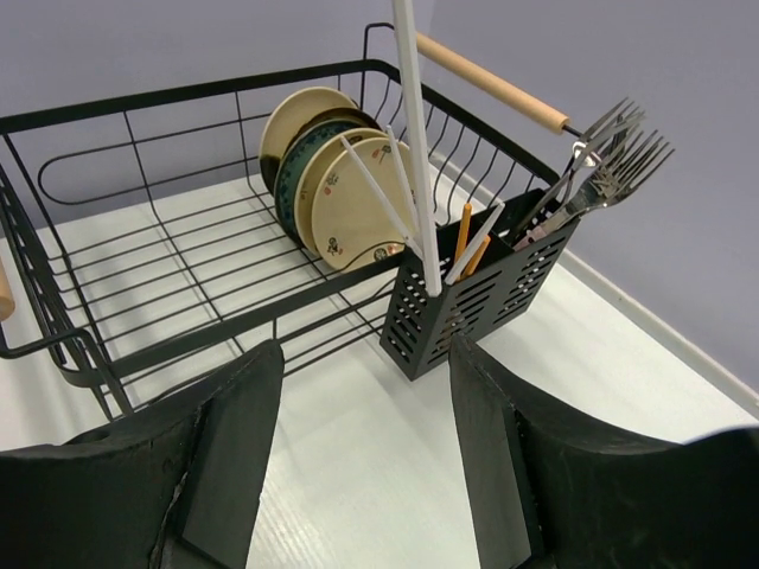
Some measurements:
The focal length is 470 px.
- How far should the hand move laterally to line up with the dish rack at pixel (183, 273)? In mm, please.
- That's 207 mm to the left.
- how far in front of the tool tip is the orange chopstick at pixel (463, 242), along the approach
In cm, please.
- 13.7 cm forward.
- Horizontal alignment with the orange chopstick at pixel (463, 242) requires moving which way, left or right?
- Right, that's it.
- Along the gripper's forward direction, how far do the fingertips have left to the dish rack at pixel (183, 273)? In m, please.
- Approx. 0.254 m.
